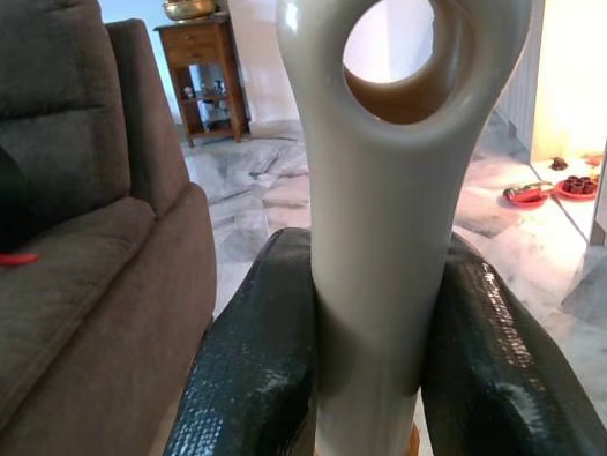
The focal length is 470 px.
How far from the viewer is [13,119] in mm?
863

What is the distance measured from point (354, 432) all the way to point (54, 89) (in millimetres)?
926

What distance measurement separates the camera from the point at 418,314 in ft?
0.233

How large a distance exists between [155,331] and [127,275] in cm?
13.5

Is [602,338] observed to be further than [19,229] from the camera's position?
Yes

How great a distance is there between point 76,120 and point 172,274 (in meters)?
0.340

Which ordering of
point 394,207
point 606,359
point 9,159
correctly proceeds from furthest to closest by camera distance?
1. point 606,359
2. point 9,159
3. point 394,207

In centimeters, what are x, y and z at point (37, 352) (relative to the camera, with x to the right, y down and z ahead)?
(-33.8, 15.8, 62.4)

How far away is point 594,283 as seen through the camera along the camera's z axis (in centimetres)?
129.5

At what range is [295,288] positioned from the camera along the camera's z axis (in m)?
0.070

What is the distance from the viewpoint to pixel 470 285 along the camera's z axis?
0.241ft

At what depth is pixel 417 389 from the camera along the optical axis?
0.086 metres

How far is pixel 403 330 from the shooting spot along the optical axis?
7.1 centimetres

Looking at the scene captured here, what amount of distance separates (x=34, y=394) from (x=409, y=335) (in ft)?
2.186

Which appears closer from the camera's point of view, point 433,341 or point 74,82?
point 433,341

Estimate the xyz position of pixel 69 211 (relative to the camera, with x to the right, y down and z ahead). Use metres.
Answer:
(-0.418, -0.030, 0.868)

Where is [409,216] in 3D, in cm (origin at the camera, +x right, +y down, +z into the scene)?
(1.4, -0.2, 6.1)

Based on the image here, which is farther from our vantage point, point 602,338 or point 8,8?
point 602,338

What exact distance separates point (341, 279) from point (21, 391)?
64.7 cm

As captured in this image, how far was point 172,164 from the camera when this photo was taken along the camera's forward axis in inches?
41.34

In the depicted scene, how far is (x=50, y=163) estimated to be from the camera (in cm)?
84.5

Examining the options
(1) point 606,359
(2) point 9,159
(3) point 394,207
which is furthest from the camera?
(1) point 606,359

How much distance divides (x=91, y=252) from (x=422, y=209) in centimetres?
82.9
